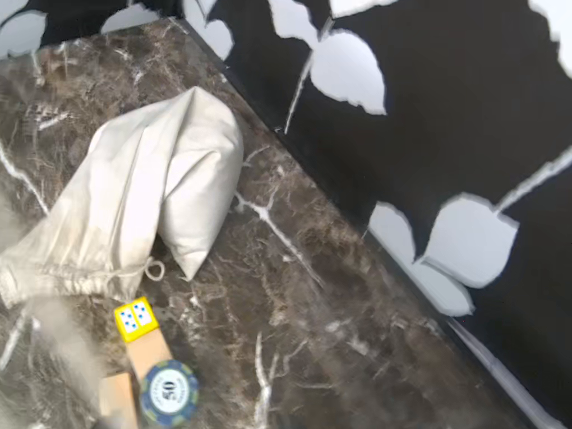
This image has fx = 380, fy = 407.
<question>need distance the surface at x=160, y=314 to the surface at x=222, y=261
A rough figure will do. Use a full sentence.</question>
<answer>The Euclidean distance from the surface at x=160, y=314 to the surface at x=222, y=261 measures 0.08m.</answer>
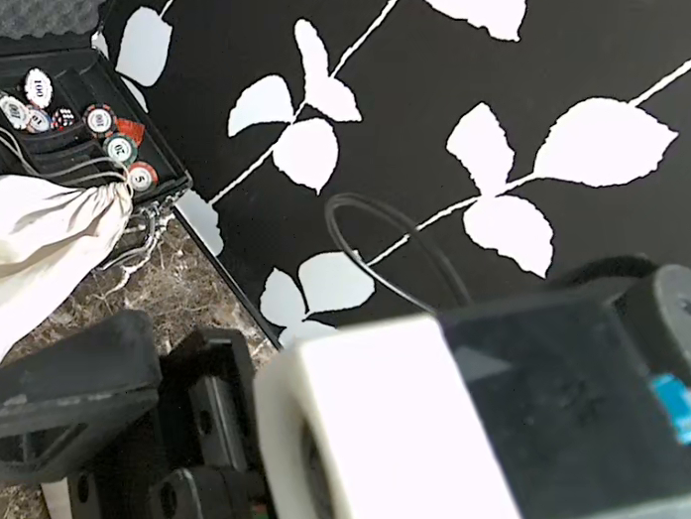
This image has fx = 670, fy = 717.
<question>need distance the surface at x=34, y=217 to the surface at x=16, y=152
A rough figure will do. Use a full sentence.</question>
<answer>The Euclidean distance from the surface at x=34, y=217 to the surface at x=16, y=152 measures 0.17m.</answer>
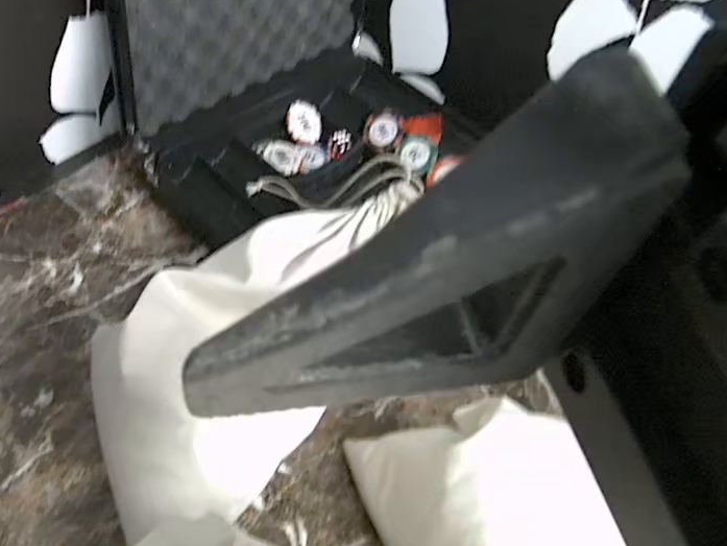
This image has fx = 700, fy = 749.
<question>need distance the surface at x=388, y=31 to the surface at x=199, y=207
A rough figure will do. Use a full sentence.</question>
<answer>The Euclidean distance from the surface at x=388, y=31 to the surface at x=199, y=207 measures 0.34m.</answer>
